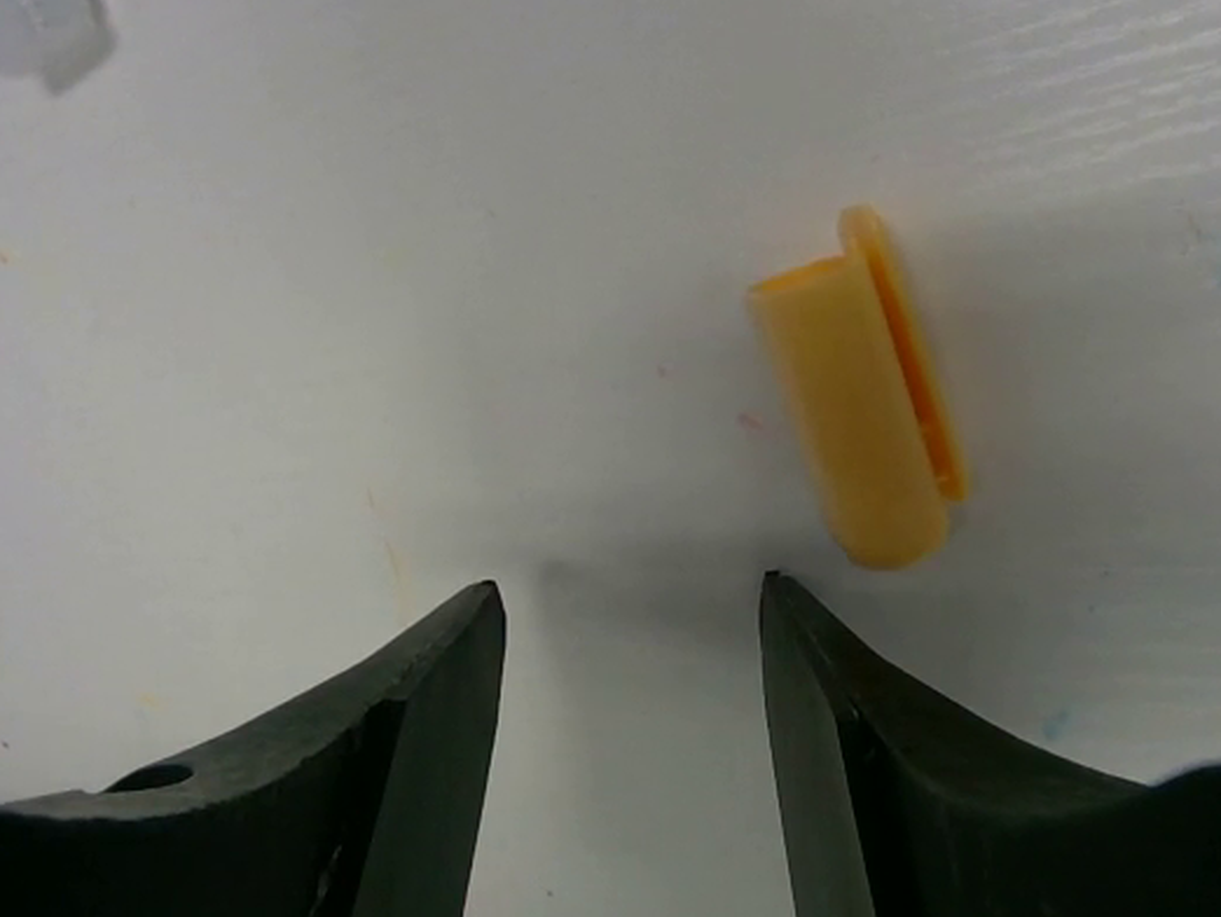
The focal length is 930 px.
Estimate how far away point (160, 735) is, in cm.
23.3
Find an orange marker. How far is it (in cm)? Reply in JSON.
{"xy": [843, 338], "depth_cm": 12.1}
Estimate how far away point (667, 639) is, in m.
0.161
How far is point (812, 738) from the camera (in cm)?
10.1
